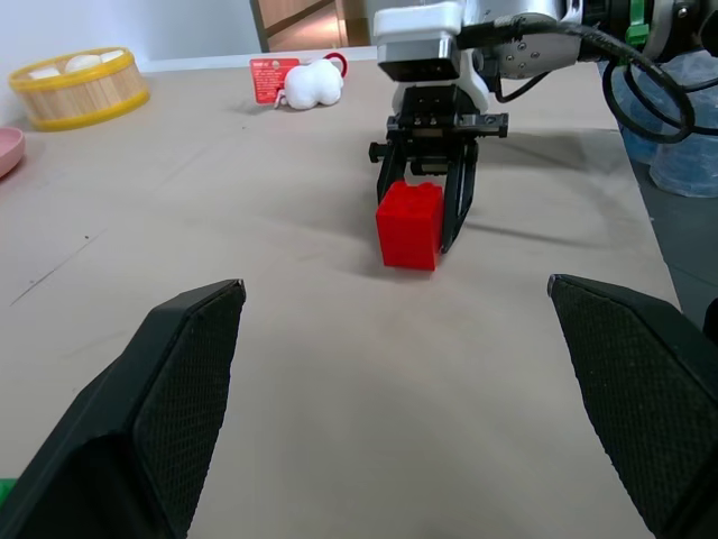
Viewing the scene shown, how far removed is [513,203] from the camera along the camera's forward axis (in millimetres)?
309

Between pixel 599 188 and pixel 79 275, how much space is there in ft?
1.235

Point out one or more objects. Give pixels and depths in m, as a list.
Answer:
- red cube [411,225]: 0.242 m

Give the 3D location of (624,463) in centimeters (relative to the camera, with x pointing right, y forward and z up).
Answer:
(4.5, 7.4, -3.3)

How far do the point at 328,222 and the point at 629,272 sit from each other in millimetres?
191

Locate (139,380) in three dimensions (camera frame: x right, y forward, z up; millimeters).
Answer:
(-31, 61, -16)

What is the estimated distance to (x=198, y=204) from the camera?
1.214ft

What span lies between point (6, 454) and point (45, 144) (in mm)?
497

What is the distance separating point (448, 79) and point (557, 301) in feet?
0.629

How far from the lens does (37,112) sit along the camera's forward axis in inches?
22.40

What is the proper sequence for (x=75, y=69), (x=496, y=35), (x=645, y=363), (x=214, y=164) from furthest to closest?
(x=75, y=69) > (x=214, y=164) > (x=496, y=35) > (x=645, y=363)

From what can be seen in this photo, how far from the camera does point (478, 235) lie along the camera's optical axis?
28.5 cm

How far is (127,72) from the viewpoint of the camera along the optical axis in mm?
605

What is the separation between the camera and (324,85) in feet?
1.640

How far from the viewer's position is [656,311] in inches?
2.87

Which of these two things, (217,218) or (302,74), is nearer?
(217,218)

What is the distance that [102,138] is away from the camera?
0.554 m

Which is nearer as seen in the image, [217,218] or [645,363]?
[645,363]
